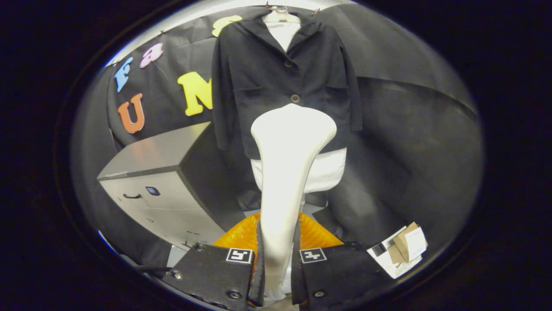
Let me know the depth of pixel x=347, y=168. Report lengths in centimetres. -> Pixel x=347, y=168 appears at a camera distance of 84.2cm.
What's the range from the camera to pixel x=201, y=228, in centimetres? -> In camera coordinates, pixel x=201, y=228 has a depth of 36.7cm.
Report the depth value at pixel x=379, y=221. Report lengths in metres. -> Along the camera's viewing axis, pixel x=379, y=221 is 0.604m out.
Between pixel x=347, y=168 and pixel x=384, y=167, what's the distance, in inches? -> Measured in 3D, the distance from pixel x=347, y=168 to pixel x=384, y=167 is 11.8in.
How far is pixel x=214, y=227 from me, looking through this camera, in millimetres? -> Pixel x=214, y=227 has a depth from the camera of 372mm.
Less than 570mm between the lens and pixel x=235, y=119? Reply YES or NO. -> YES.
